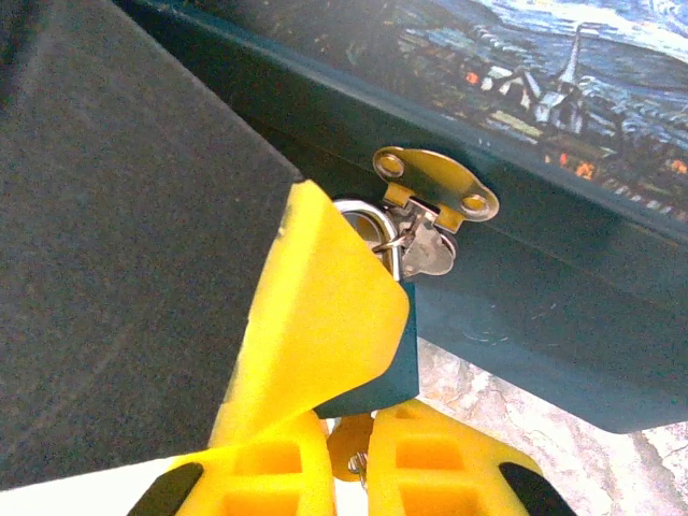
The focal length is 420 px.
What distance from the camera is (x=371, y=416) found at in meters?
0.081

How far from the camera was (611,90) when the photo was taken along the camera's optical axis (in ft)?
0.215

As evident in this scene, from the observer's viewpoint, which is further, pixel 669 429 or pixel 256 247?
pixel 669 429

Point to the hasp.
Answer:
[435,183]

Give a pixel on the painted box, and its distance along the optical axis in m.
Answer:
(559,226), 0.070 m

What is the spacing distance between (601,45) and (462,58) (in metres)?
0.022

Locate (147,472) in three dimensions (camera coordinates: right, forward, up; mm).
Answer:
(-80, 169, -87)

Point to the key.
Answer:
(357, 464)

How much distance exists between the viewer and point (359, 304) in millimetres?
66

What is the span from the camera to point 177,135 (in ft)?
0.154

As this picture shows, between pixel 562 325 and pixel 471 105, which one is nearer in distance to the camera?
pixel 471 105

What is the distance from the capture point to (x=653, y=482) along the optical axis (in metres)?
0.160

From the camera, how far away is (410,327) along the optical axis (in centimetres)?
8.3

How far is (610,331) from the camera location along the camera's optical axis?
0.097 meters

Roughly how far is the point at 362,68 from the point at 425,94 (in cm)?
1.1

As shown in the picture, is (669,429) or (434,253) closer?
(434,253)

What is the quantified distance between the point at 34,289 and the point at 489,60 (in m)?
0.069

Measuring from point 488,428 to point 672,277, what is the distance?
0.117 m

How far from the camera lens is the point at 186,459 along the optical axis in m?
0.067

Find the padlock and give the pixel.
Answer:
(378,371)

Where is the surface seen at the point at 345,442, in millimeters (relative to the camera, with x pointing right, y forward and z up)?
(0, 73, -32)
